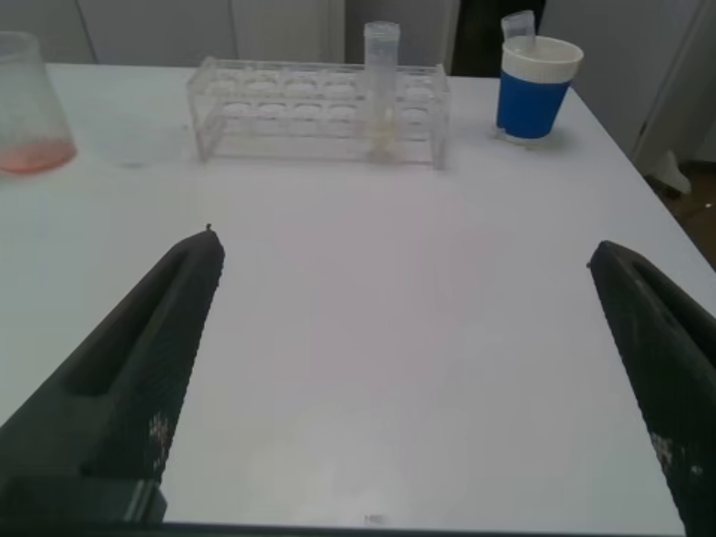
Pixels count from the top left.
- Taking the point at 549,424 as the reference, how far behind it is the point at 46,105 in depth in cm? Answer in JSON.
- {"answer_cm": 17.1}
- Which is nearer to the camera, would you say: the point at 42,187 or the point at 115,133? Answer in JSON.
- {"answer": "point at 42,187"}
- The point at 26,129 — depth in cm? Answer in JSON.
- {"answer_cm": 43.1}
